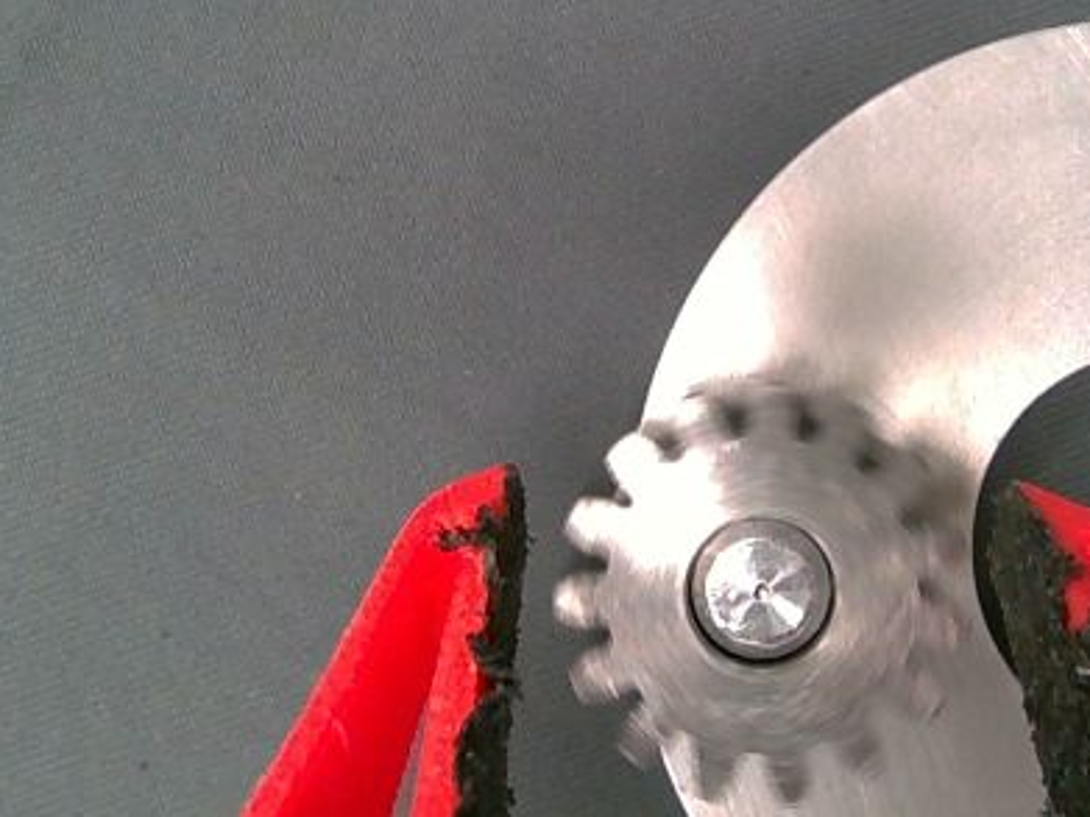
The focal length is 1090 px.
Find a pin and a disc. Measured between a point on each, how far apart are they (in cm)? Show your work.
Pin: at (756, 586), depth ≈ 10.8 cm
Disc: at (1007, 243), depth ≈ 13.7 cm
Difference across the image ≈ 4.9 cm
Depth difference = 13.7 - 10.8 = 2.9 cm
Total distance = sqrt(difference across the image^2 + depth difference^2) = sqrt(4.9^2 + 2.9^2) = 5.7 cm
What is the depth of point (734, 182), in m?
0.146
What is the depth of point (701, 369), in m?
0.136
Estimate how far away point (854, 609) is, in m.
0.109
